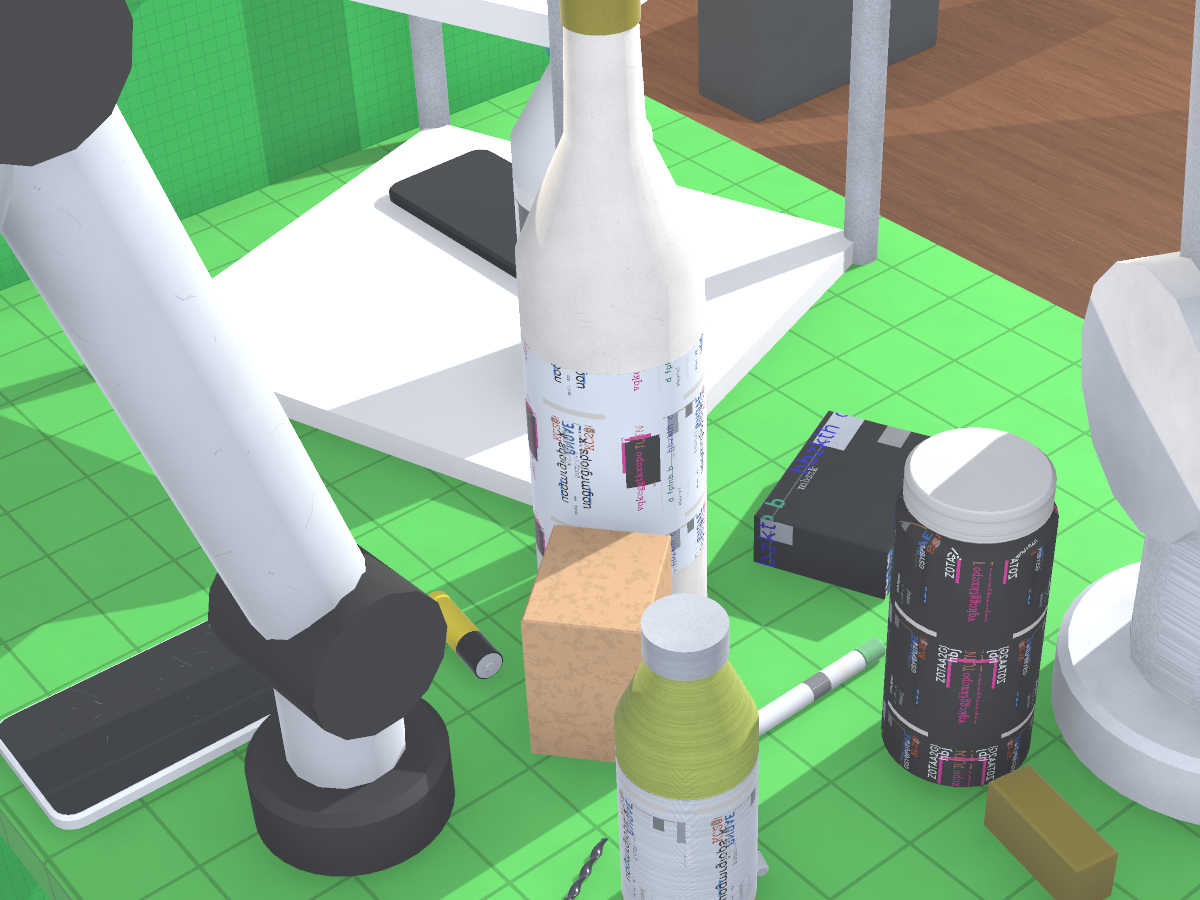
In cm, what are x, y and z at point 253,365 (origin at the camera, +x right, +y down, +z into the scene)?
(-11.3, -2.8, 65.5)

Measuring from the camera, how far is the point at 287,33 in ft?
3.918

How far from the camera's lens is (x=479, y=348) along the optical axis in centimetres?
105.5

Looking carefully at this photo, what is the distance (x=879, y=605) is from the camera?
90.1cm

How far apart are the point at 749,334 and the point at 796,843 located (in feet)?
1.128

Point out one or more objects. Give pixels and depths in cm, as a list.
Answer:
- box [838,505]: 91.4 cm
- jar [968,605]: 74.5 cm

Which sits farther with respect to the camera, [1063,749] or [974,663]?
[1063,749]

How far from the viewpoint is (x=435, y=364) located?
1045mm

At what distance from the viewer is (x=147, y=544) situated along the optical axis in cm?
95.6

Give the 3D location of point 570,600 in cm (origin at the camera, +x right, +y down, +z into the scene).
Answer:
(-1.2, 6.0, 79.8)

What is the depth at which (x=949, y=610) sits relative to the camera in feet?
2.459

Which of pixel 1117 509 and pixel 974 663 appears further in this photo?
pixel 1117 509

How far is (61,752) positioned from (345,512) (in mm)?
195

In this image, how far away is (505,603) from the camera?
912 mm

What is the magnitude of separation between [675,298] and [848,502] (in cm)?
17.9

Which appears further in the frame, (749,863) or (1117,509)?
(1117,509)

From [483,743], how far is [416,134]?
0.527 meters

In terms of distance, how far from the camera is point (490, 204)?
1162 millimetres
